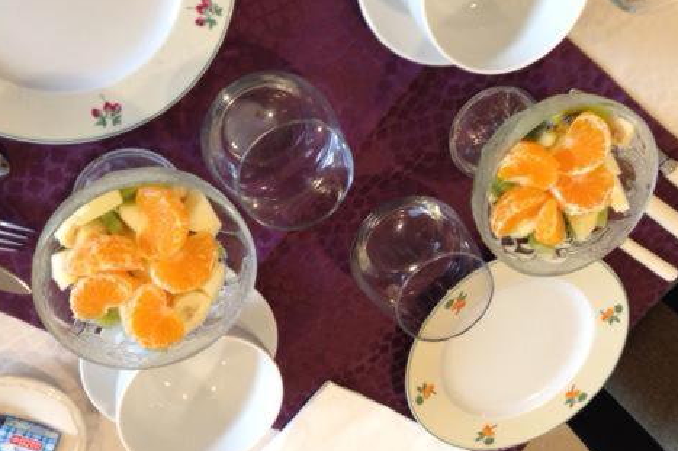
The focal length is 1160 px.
Find the true width of the drinking glass at pixel (278, 150). (in mm) Answer in JSON. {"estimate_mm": 85}
Before the grasp: does the white dinner plate at pixel (521, 360) fit within a 280 mm grip aperture? Answer in JSON. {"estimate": true}
I'd like to know the width of the glass fruit bowl at pixel (113, 335). (in mm) Answer in JSON. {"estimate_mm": 132}
Pick the farther one: the white dinner plate at pixel (521, 360) or the glass fruit bowl at pixel (113, 335). Answer in JSON. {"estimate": "white dinner plate"}
